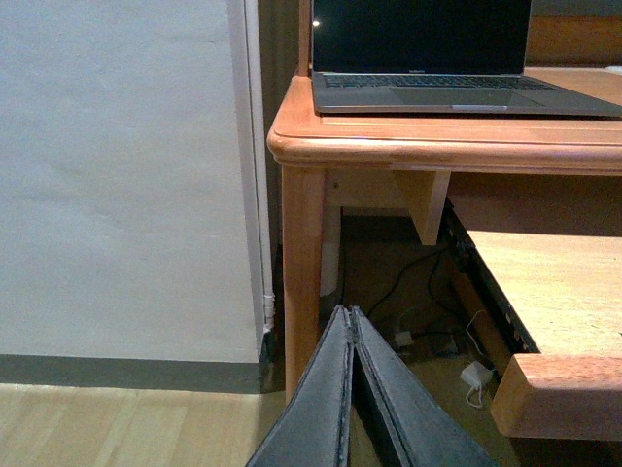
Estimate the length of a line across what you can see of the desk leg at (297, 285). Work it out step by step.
Physical span ≈ 3.8 cm
Edge pixels: (284, 285), (320, 285)
Span in pixels = 320 - 284 = 36 px
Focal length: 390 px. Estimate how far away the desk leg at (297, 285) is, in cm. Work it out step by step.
Distance from the camera = focal length × physical span / span in pixels = 390 × 3.8 / 36 = 41.2 cm
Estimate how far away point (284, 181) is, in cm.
34.3
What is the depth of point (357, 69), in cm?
54.1
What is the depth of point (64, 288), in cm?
78.4
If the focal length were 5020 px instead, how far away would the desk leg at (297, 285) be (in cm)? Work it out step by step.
Distance from the camera = focal length × physical span / span in pixels = 5020 × 3.8 / 36 = 529.9 cm
